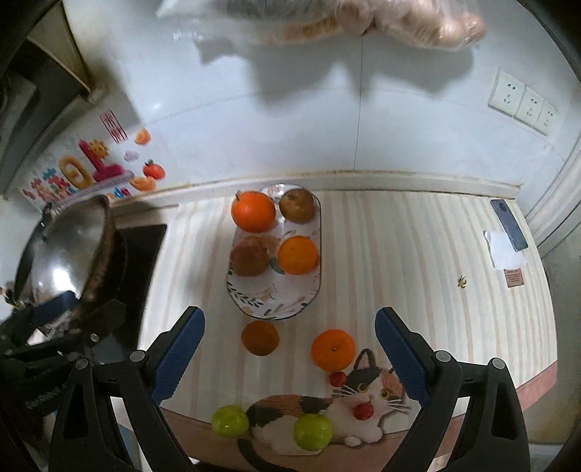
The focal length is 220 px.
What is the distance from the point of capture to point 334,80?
261mm

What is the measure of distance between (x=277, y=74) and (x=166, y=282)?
0.426m

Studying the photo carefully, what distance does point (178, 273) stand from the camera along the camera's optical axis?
411 mm

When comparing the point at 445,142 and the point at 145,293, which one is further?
the point at 145,293

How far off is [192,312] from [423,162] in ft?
1.573

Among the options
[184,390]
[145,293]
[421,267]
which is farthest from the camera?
[145,293]

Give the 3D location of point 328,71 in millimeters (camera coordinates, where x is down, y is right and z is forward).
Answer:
(-255, 58, 248)

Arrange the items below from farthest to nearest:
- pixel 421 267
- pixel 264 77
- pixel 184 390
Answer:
pixel 421 267, pixel 184 390, pixel 264 77

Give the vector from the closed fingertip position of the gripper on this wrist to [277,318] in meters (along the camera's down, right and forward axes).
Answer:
(0.069, -0.018, 0.193)

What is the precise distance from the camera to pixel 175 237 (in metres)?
0.456

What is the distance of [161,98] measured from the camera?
10.69 inches

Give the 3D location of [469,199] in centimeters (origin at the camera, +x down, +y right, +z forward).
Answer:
(-11.7, 44.7, 40.9)

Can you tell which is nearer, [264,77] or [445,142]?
[264,77]

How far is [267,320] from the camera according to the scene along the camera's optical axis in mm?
321

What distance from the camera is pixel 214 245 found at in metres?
0.433

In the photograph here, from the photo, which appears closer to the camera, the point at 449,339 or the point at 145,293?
the point at 449,339

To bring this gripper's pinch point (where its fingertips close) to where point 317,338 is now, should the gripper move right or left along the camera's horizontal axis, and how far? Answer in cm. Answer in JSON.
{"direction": "right", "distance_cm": 4.0}

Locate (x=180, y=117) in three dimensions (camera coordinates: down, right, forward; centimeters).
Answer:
(-22.9, -18.9, 31.2)

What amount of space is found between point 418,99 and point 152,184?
0.588 meters

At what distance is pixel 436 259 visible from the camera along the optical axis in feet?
1.172

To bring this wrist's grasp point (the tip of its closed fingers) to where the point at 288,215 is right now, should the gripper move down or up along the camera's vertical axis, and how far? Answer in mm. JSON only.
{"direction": "up", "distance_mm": 92}

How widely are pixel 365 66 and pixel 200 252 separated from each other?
0.442 m

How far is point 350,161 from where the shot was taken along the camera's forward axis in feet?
1.335

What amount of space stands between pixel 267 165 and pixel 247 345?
0.331 metres

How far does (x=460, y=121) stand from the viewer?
273 millimetres

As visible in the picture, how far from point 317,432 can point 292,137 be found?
1.513ft

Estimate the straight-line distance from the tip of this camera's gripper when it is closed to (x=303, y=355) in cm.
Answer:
22.7
